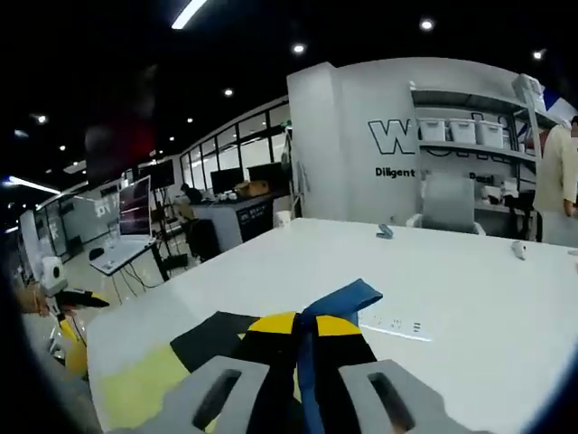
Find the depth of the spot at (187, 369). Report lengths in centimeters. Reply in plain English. The spot at (187, 369) sits 22.5 cm from the camera.
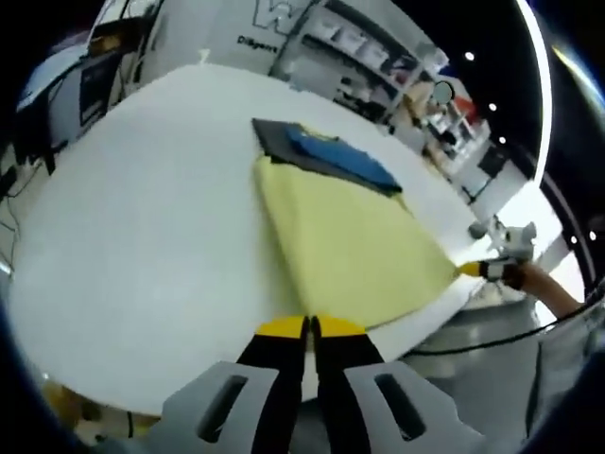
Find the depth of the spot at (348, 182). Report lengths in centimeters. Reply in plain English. The spot at (348, 182) sits 36.4 cm from the camera.
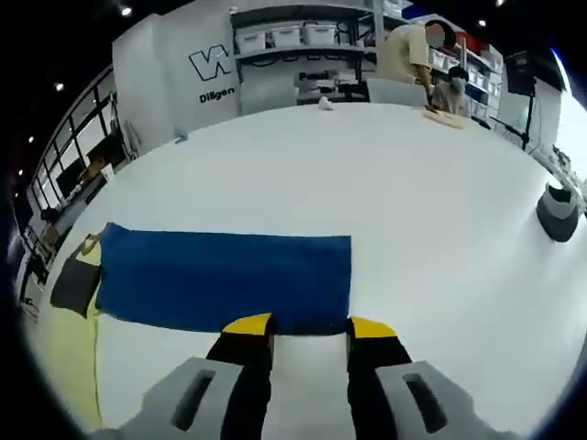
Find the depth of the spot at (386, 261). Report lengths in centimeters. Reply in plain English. The spot at (386, 261) sits 15.2 cm from the camera.
